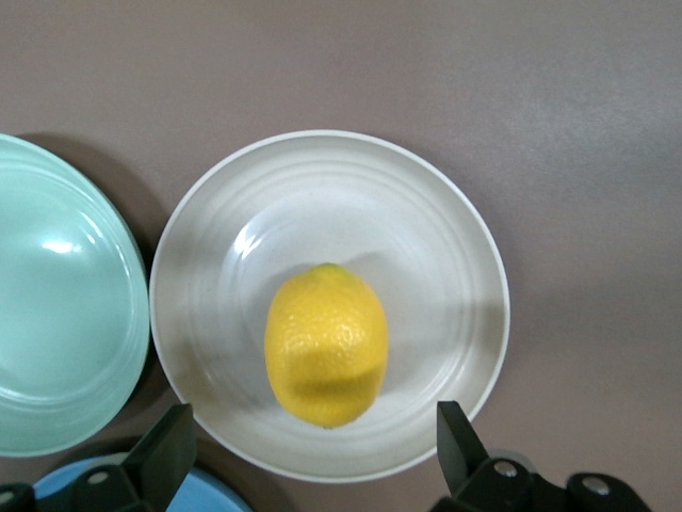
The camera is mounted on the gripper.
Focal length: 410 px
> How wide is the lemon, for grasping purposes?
5.9 centimeters wide.
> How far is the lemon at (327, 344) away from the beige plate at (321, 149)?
Roughly 10.1 centimeters in a straight line.
